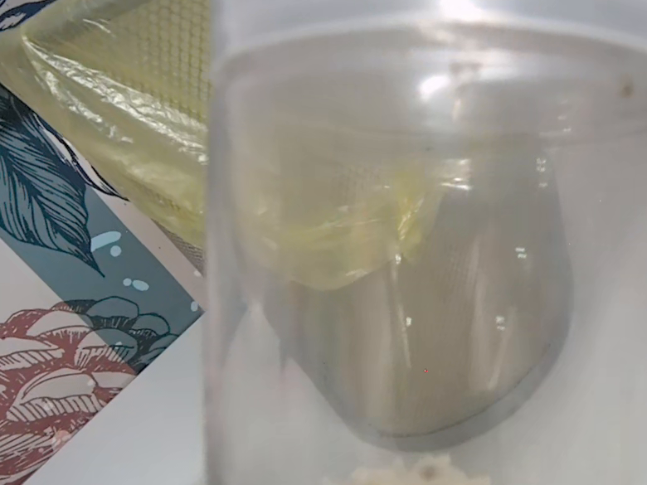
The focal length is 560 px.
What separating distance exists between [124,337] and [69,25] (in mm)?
469

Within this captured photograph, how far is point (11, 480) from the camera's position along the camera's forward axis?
592 mm

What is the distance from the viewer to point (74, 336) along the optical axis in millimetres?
607

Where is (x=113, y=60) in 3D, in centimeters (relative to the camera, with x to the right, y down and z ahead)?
(-7.0, -5.9, 20.9)

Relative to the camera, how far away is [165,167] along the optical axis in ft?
0.743

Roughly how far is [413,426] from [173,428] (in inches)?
18.82

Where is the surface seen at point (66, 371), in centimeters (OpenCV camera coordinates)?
(-24.3, 11.8, 60.7)

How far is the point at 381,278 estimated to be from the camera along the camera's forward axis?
0.063 metres

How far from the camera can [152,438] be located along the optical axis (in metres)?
0.504

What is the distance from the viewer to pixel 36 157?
1.879 ft

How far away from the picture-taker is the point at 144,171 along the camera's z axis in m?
0.229

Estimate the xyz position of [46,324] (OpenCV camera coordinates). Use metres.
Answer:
(-0.255, 0.073, 0.594)

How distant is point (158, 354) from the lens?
64.7 centimetres

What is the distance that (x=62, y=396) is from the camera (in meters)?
0.607
